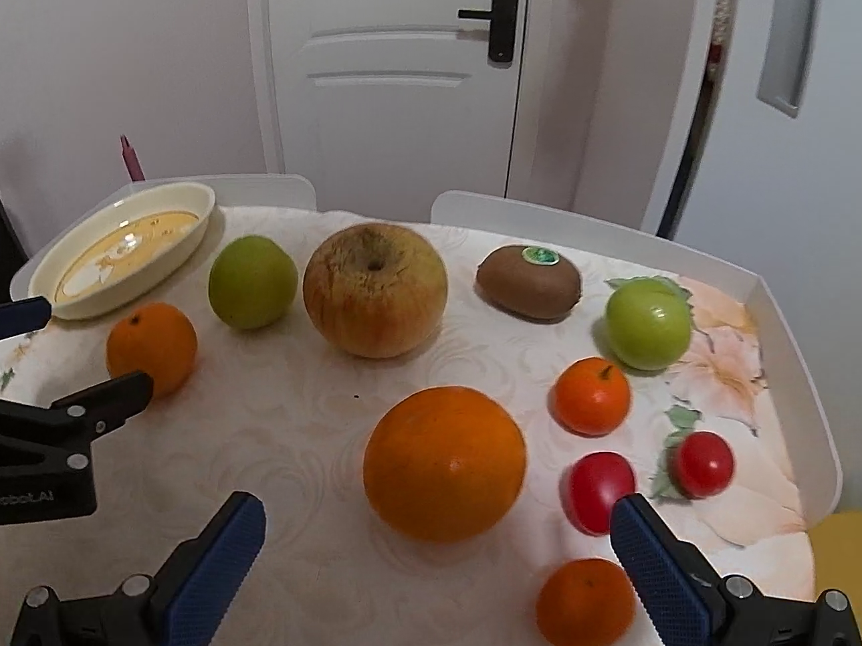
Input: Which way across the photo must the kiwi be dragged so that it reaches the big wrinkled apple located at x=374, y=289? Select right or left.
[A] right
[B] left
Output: B
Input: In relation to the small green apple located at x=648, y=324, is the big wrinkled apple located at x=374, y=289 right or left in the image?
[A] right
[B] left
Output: B
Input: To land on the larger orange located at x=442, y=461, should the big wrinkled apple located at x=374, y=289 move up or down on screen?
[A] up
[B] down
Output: B
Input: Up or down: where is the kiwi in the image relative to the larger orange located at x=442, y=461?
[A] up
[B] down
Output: A
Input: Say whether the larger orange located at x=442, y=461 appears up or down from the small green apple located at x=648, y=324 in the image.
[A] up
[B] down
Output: B
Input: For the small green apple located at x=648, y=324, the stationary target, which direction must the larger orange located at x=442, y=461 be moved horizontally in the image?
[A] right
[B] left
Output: A
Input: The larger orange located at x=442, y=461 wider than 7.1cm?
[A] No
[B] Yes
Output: A
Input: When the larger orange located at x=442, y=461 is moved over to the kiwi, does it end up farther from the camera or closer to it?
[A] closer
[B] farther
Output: B
